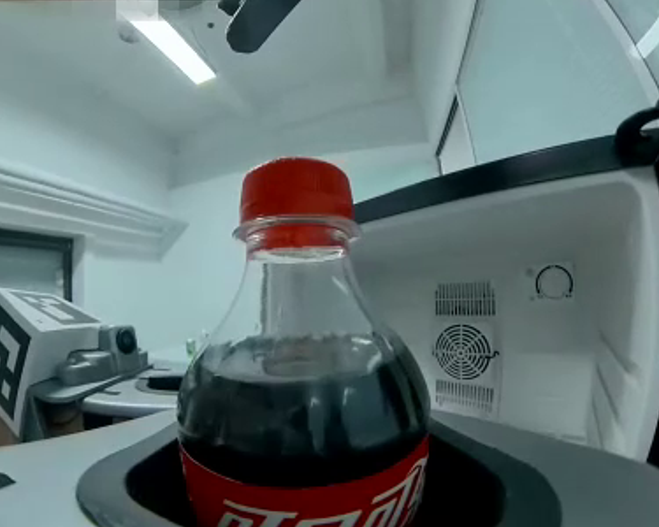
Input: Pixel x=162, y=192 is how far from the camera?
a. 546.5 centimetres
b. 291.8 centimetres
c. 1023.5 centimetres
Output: b
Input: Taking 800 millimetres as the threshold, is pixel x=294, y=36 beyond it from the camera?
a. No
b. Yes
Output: b
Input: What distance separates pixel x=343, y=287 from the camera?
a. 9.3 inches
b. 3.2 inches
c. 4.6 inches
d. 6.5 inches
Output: b
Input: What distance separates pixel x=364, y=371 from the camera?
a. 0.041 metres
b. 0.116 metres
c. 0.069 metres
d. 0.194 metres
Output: c
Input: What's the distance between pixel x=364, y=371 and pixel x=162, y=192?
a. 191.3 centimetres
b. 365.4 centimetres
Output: b
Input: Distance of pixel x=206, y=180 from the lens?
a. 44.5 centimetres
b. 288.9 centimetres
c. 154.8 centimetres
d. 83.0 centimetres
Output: b
